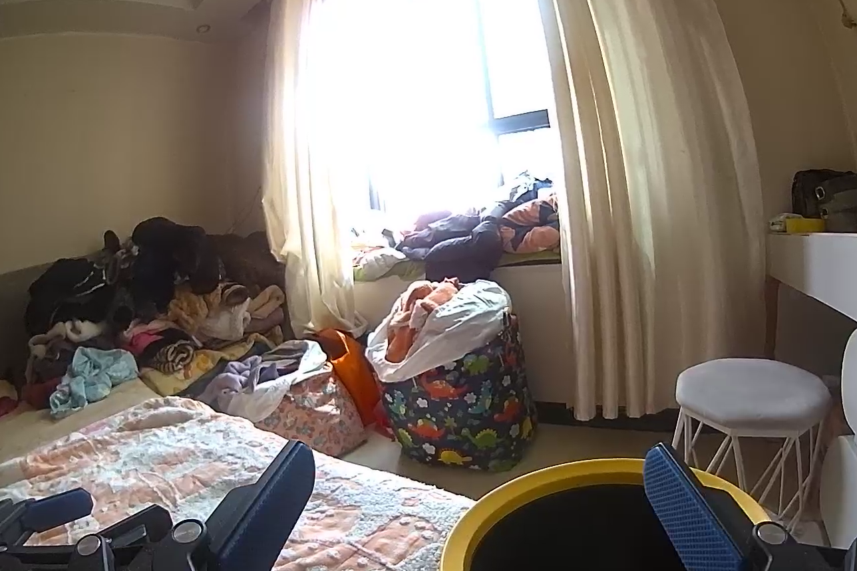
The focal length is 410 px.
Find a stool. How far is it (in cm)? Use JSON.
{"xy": [735, 396], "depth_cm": 65.4}
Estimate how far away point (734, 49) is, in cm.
90.4
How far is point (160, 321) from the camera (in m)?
1.363
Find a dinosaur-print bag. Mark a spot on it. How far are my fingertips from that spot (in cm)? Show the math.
Where the fingertips would meet: at (483, 445), depth ~ 12.9 cm
Dinosaur-print bag: at (469, 411), depth ~ 123.3 cm
Ahead = object depth - fingertip depth = 123.3 - 12.9 = 110.4 cm
Right of the fingertips ~ -3.4 cm
Down from the fingertips ~ 20.3 cm
Distance = sqrt(ahead**2 + right**2 + down**2) = sqrt(110.4**2 + (-3.4)**2 + 20.3**2) = 112.3 cm
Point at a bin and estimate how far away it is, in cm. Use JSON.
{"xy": [569, 543], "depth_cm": 37.0}
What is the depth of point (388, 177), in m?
2.394
